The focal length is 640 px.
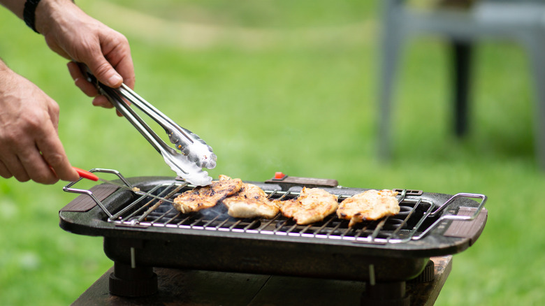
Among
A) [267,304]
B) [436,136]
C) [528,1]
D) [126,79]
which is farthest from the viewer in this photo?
[436,136]

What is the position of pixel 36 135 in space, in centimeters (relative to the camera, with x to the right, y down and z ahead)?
(-74, -6, 203)

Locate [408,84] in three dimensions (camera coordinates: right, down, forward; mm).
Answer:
(1807, -906, 8570)

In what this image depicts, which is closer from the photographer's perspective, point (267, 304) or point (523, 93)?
point (267, 304)

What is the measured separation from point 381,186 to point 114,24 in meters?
5.82

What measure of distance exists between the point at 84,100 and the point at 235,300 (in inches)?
223

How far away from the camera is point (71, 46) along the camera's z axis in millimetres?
2582

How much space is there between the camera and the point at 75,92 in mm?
7543

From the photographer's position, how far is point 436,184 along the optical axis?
5.39 meters

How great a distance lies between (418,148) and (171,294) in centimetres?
466

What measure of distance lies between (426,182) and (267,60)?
4.44 metres

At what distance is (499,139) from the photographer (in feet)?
21.7

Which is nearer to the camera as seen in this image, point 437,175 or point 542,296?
point 542,296

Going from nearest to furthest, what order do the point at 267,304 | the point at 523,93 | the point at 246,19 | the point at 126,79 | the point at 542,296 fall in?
1. the point at 267,304
2. the point at 126,79
3. the point at 542,296
4. the point at 523,93
5. the point at 246,19

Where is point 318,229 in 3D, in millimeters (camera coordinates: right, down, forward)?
(149, 245, 2066)

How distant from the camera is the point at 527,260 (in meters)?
4.22

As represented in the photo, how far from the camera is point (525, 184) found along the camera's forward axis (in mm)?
5395

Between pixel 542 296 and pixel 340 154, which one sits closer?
pixel 542 296

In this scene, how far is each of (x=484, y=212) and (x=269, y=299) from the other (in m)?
0.79

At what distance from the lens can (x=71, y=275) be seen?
412 centimetres

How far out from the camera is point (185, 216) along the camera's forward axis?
7.38ft

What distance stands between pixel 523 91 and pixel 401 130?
7.03 feet

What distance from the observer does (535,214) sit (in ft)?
15.9
